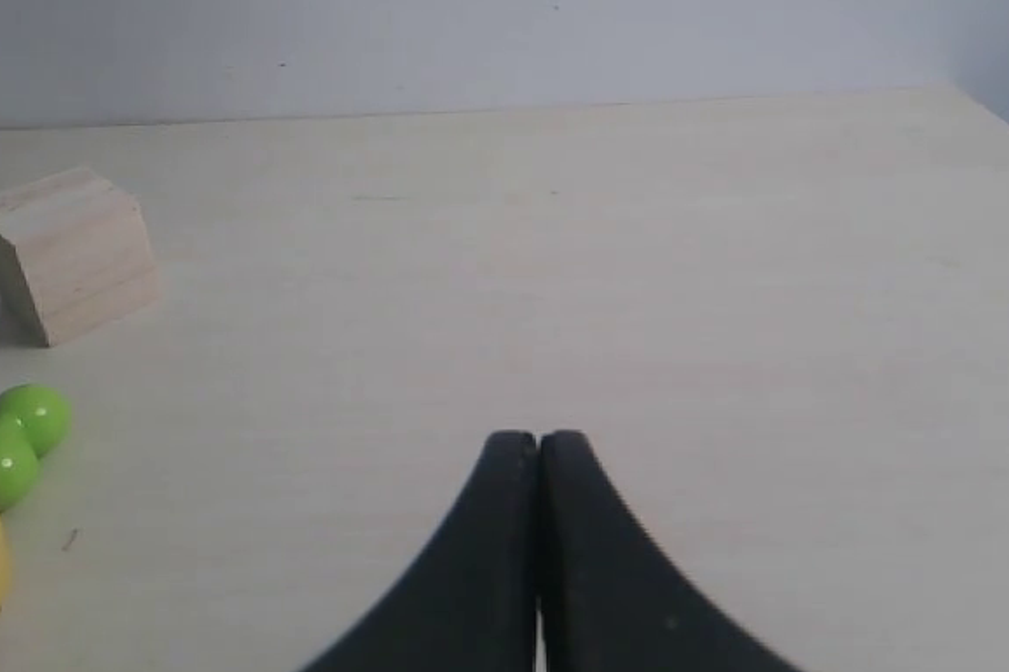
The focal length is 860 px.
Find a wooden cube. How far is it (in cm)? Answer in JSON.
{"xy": [65, 238], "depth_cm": 42.3}
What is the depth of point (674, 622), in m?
0.07
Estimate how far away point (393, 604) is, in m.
0.07
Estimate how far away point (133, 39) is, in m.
0.65
